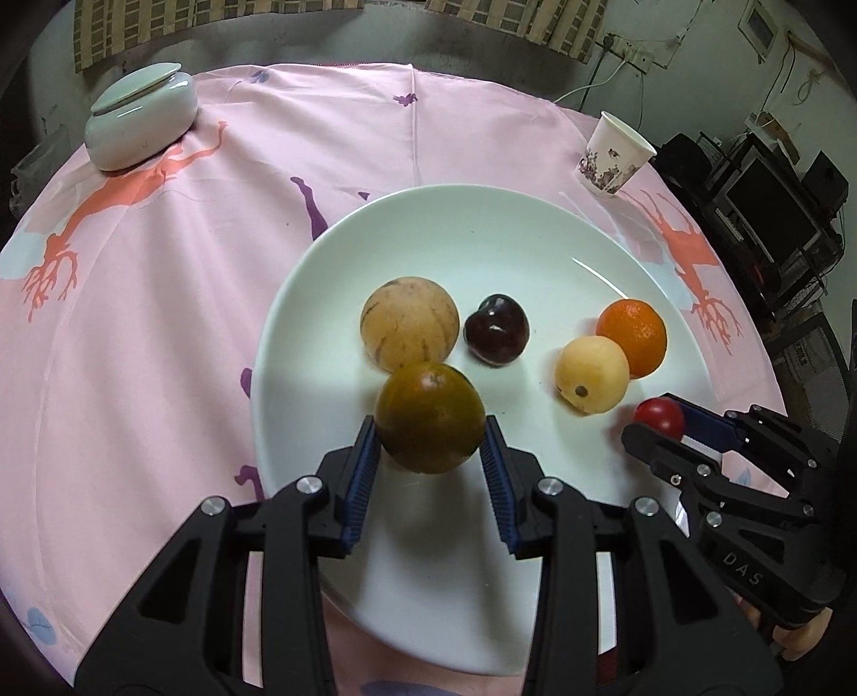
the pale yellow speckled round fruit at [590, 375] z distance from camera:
137 mm
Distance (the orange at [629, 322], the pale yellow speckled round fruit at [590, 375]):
41 mm
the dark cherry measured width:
29 mm
